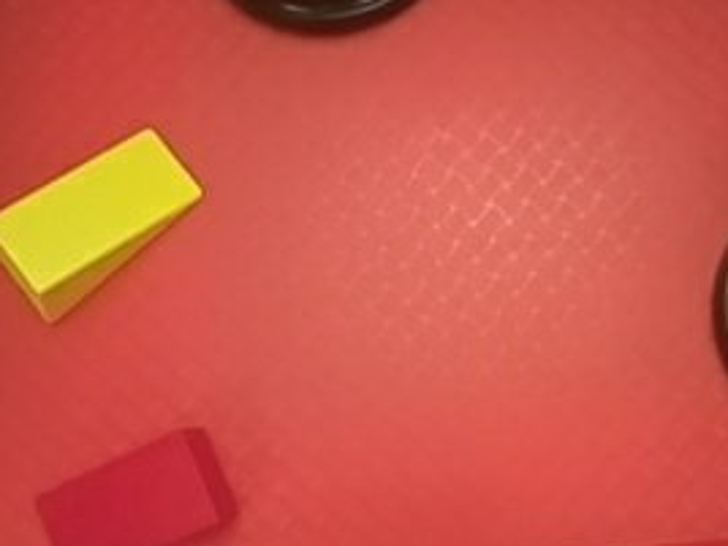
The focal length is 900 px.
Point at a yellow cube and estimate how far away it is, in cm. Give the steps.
Location: (74, 229)
Endpoints: (14, 275), (171, 154)
Size in the image = sqrt((171 - 14)^2 + (275 - 154)^2) = 198 px
Actual size ≈ 5.9 cm
Depth = focal length * actual size / size in the image = 900 * 5.9 / 198 = 26.8 cm
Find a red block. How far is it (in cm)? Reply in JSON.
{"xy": [158, 495], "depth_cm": 26.3}
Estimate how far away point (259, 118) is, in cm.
28.0
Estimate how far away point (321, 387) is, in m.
0.276
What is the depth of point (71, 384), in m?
0.275
